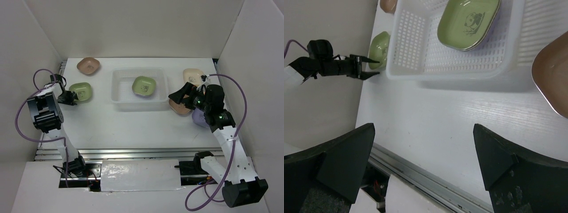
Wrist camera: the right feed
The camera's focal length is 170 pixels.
From the fingertips, the distance to the bin near [417, 44] comes to 44 centimetres.
